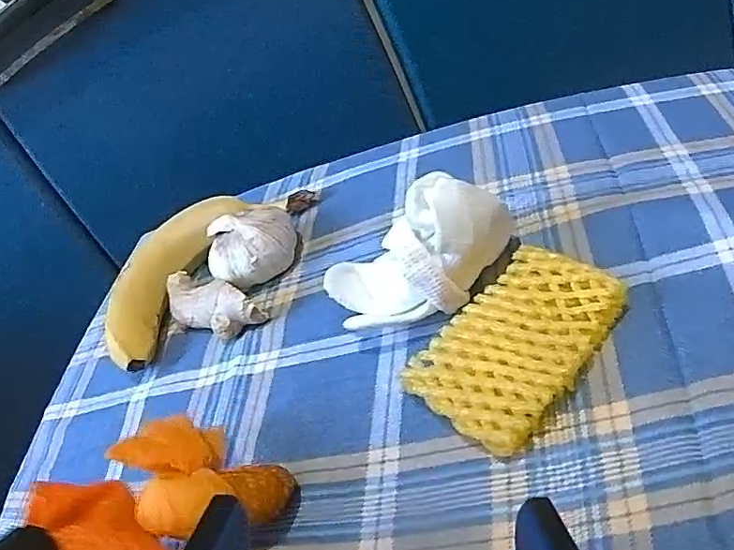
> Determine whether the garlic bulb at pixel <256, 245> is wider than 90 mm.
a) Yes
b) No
b
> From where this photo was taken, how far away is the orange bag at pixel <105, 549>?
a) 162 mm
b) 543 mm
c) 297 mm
a
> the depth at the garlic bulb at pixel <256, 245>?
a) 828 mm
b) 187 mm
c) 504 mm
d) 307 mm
d
